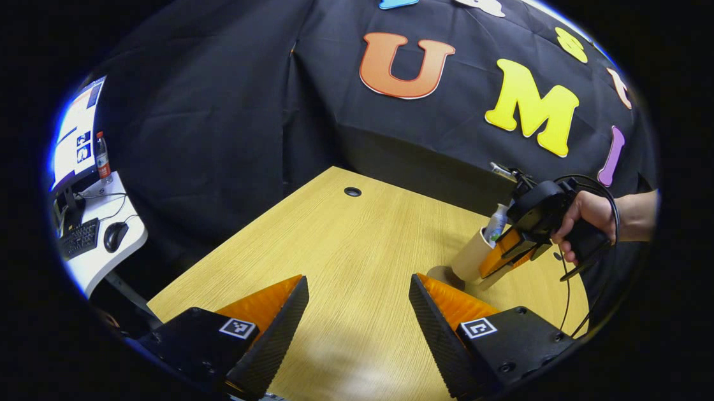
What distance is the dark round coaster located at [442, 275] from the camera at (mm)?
I'd estimate 379 mm.

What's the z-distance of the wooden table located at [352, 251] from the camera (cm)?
Its depth is about 40.4 cm.

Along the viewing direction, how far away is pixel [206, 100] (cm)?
Roughly 41.9 cm.

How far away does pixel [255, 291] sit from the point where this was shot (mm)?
It's roughly 265 mm from the lens.

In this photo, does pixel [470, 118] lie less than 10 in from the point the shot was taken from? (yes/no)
no

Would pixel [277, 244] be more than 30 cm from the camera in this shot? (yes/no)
yes

